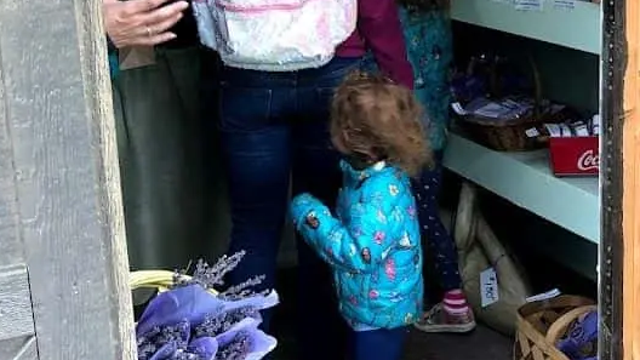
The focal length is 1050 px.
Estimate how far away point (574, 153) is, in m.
3.125
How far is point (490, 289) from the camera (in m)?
3.613
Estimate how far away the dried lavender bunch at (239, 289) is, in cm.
208.9
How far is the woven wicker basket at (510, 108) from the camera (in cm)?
341.0
